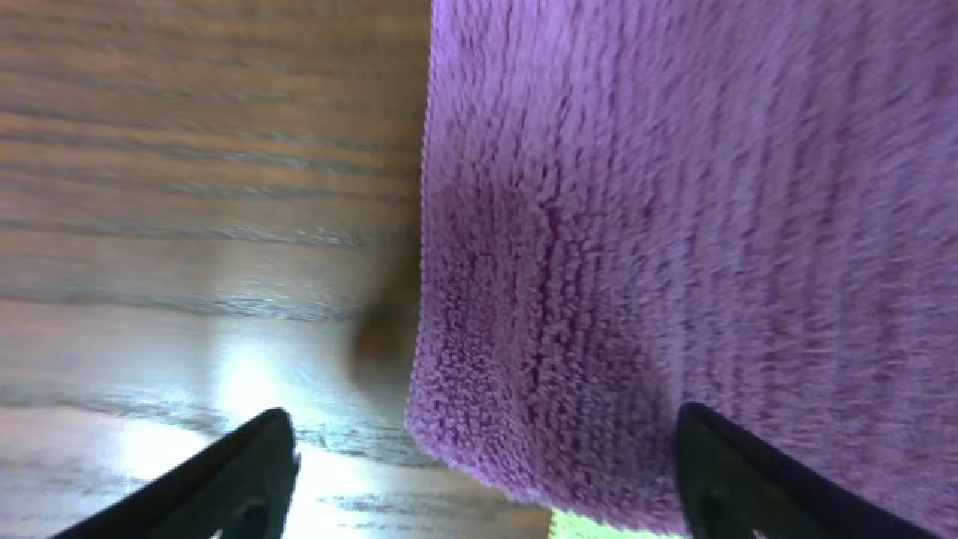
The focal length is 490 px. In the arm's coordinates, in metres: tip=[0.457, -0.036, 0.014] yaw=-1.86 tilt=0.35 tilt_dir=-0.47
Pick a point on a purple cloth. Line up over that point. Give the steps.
Purple cloth: pixel (690, 174)
Where the gripper would land: (471, 425)
Gap right in the picture ≈ 0.044 m
Gap up in the picture ≈ 0.054 m
Picture right, in the arm's axes = (cos(yaw), sin(yaw)) = (cos(-1.86), sin(-1.86)) = (-0.285, -0.958)
Picture up, in the arm's axes = (-sin(yaw), cos(yaw)) = (0.958, -0.285)
Move = gap right × picture right + gap up × picture up = 0.044 × (-0.285, -0.958) + 0.054 × (0.958, -0.285) = (0.039, -0.058) m
Target = tip + move = (0.457, -0.036) + (0.039, -0.058) = (0.496, -0.094) m
Length of the move = √(0.039² + (-0.058)²) = 0.070 m
Lined up already (within 0.02 m)? 0.070 ≥ 0.02, so no
